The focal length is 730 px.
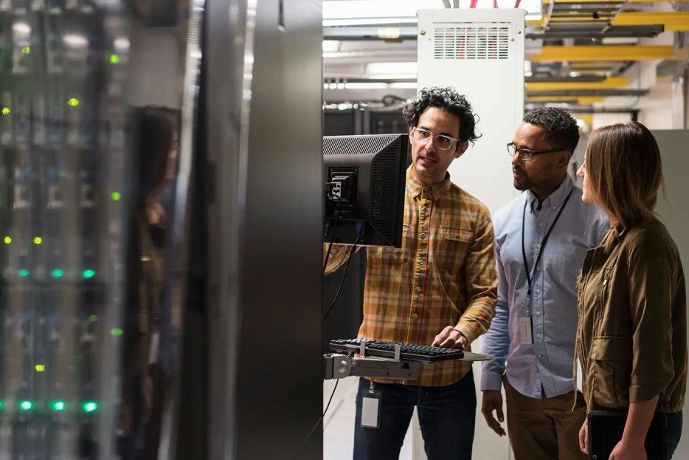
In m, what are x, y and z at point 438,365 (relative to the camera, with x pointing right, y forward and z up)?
(0.27, 2.11, -0.39)

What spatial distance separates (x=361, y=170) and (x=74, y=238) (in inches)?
48.4

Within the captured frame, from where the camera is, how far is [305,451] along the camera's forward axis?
123cm

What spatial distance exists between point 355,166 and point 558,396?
3.25ft

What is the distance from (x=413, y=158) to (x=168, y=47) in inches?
64.1

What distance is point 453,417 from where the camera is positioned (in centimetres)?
212

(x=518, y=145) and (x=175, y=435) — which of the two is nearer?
(x=175, y=435)

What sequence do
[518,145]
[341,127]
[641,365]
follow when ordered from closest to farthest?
1. [641,365]
2. [518,145]
3. [341,127]

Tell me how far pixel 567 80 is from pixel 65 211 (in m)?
7.49

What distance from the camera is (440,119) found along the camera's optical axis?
2.27 metres

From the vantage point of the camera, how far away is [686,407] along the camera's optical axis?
3572 millimetres

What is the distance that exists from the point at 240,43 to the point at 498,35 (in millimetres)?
2559

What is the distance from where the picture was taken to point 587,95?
8.18 metres

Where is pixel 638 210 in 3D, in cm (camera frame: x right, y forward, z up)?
(70, 173, 5)

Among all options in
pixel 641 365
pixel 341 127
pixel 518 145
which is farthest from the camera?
pixel 341 127

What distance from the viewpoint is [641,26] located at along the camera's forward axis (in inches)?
188

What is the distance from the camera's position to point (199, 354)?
2.54 ft

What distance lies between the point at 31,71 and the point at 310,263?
63cm

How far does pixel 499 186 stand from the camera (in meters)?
3.22

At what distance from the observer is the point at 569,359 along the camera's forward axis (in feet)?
7.50

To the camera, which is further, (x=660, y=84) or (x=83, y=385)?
(x=660, y=84)

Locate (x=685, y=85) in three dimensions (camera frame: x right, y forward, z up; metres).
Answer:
(2.55, 5.46, 1.08)

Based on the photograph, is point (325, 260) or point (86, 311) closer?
point (86, 311)
